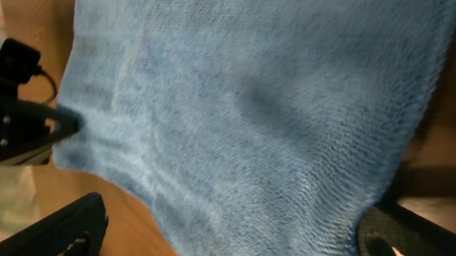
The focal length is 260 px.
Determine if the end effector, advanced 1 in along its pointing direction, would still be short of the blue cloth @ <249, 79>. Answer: yes
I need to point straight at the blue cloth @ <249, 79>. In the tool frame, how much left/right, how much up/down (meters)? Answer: right 0.013 and up 0.037
